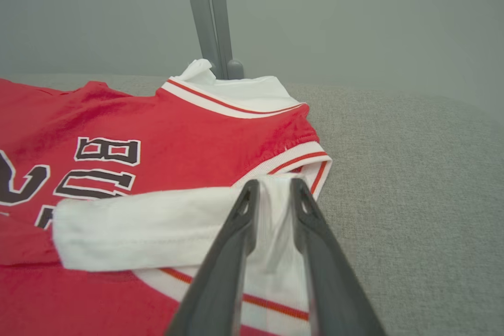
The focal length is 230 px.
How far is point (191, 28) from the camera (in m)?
0.460
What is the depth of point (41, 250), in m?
0.127
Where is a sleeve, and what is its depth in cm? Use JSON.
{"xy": [155, 224], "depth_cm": 12.3}
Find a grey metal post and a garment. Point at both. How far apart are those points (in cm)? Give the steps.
Grey metal post: pixel (213, 37), depth ≈ 47.3 cm
Garment: pixel (155, 121), depth ≈ 19.8 cm
Gap in the image plane ≈ 22.9 cm
Depth gap = 47.3 − 19.8 = 27.5 cm
Distance = √(gap in the image plane² + depth gap²) = √(22.9² + 27.5²) = 35.8 cm
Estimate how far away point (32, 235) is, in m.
0.133
